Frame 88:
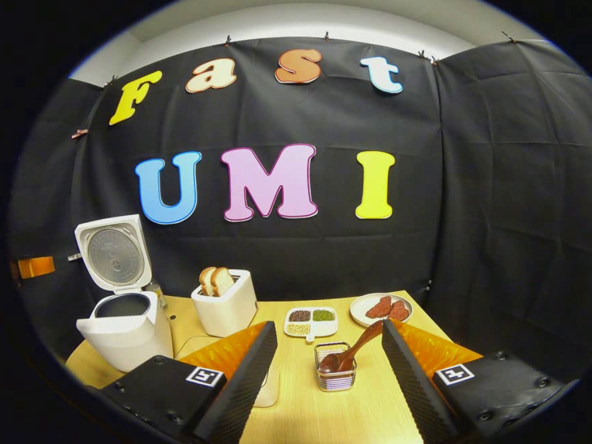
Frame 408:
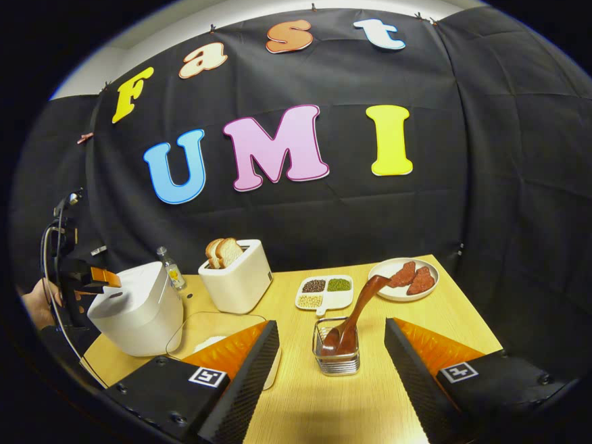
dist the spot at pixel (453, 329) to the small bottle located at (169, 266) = 89.9 centimeters.
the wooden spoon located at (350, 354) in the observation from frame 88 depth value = 31.6 centimeters.
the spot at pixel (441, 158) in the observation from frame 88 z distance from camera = 82.5 centimeters.
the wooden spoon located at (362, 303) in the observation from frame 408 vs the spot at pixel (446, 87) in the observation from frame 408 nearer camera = The wooden spoon located at (362, 303) in the observation from frame 408.
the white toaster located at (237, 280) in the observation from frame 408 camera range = 52.8 centimeters.
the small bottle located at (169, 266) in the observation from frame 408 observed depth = 70.9 centimeters.
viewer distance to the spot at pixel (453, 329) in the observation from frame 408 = 30.7 centimeters.
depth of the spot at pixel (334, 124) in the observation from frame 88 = 78.8 centimeters.
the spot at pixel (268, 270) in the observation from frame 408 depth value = 69.1 centimeters.
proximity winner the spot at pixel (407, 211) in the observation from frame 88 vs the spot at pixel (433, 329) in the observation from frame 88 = The spot at pixel (433, 329) in the observation from frame 88.
